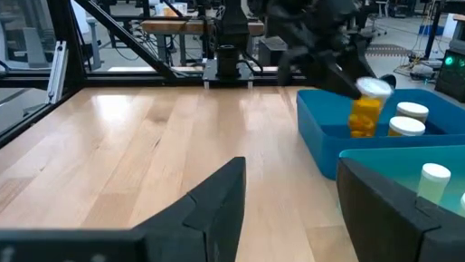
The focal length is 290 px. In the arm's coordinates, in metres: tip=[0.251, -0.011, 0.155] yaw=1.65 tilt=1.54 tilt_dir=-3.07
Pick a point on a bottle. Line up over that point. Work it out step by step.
Bottle: at (368, 106)
Going straight down, the gripper lands: below the picture
Offset right in the picture ≈ 0.136 m
Offset up in the picture ≈ 0.286 m
Picture right, in the arm's axes = (cos(yaw), sin(yaw)) = (cos(1.65), sin(1.65)) = (-0.079, 0.997)
Picture up, in the arm's axes = (-sin(yaw), cos(yaw)) = (-0.997, -0.079)
Move = offset right * picture right + offset up * picture up = 0.136 * (-0.079, 0.997) + 0.286 * (-0.997, -0.079) = (-0.296, 0.113) m
New position = tip + move = (0.251, -0.011) + (-0.296, 0.113) = (-0.045, 0.102) m
Distance to move = sqrt((-0.296)^2 + 0.113^2) = 0.317 m
Lined up before moving (within 0.02 m)? 0.317 >= 0.02, so no
